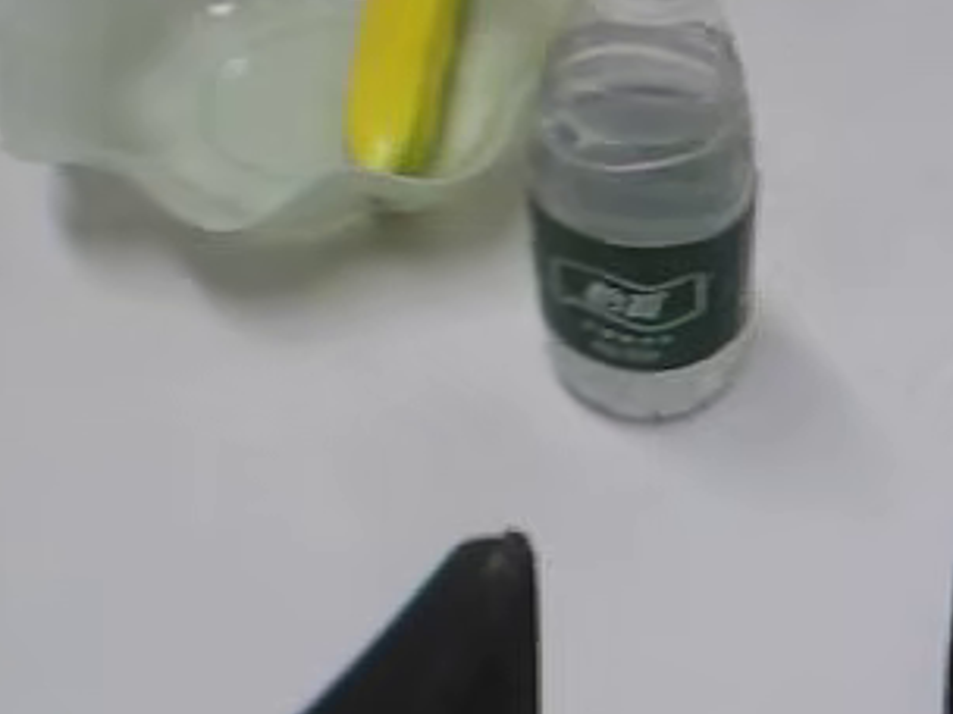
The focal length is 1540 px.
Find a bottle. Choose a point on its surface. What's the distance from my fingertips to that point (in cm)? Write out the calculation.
Where the fingertips would meet: at (740, 689), depth ≈ 12.0 cm
Bottle: at (647, 151), depth ≈ 38.7 cm
Ahead = object depth − fingertip depth = 38.7 − 12.0 = 26.7 cm
Right of the fingertips ≈ -1.7 cm
Down from the fingertips ≈ -5.6 cm
Total distance = √(ahead² + right² + down²) = √(26.7² + (-1.7)² + (-5.6)²) = 27.3 cm
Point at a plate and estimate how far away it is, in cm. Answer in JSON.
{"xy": [95, 45], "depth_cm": 53.6}
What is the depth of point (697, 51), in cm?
38.0
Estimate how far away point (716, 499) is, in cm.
44.2
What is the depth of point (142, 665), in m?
0.400
